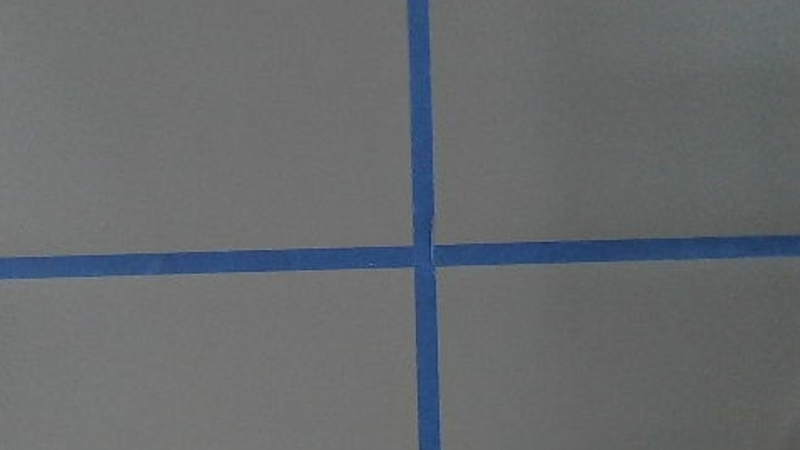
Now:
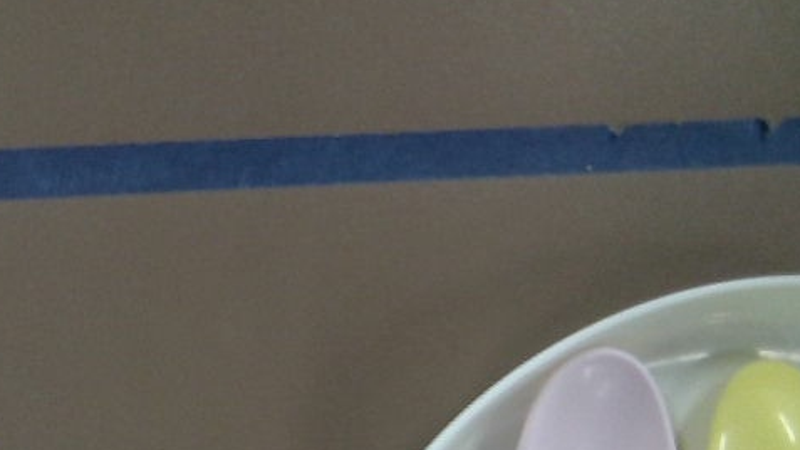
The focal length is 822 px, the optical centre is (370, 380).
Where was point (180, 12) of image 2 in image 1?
[777, 179]
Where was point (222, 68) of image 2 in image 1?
[795, 203]
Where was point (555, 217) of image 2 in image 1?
out of view
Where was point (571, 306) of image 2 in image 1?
out of view
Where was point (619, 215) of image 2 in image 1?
out of view
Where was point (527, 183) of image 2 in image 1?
out of view
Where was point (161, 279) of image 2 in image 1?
[767, 296]
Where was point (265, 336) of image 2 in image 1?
out of view
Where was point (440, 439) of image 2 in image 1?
out of view
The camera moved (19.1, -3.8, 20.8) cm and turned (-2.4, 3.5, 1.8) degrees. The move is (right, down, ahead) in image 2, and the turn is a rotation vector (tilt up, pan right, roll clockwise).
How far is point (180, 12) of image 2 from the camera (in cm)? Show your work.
Same point in image 1: (777, 179)
Lens distortion: small
Corrected for the turn = (777, 179) rotated by (2.4, -3.5, -1.8) degrees = (714, 136)
Shift in x = 714 - 180 = 534 px
Pixels from centre = 714 - 370 = 344 px
Depth = (focal length × move right - pixels from centre × move ahead) / shift = (822 × 19.1 - 344 × 20.8) / 534 = (15700.2 - 7155.2) / 534 = 8545 / 534 = 16.0 cm
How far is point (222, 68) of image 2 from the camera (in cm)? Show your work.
Same point in image 1: (795, 203)
Lens distortion: small
Corrected for the turn = (795, 203) rotated by (2.4, -3.5, -1.8) degrees = (731, 160)
Shift in x = 731 - 222 = 509 px
Pixels from centre = 731 - 370 = 361 px
Depth = (focal length × move right - pixels from centre × move ahead) / shift = (822 × 19.1 - 361 × 20.8) / 509 = (15700.2 - 7508.8) / 509 = 8191.4 / 509 = 16.1 cm
